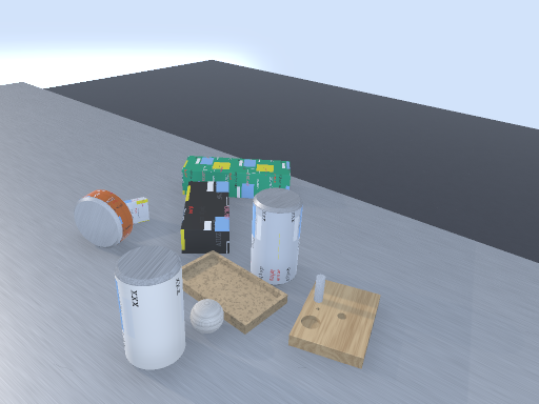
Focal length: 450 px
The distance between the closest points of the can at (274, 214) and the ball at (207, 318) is 0.089 metres.
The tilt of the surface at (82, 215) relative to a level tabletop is 90°.
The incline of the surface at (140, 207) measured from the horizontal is 90°.
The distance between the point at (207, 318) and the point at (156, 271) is 0.107 metres.
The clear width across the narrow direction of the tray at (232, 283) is 0.068 metres.
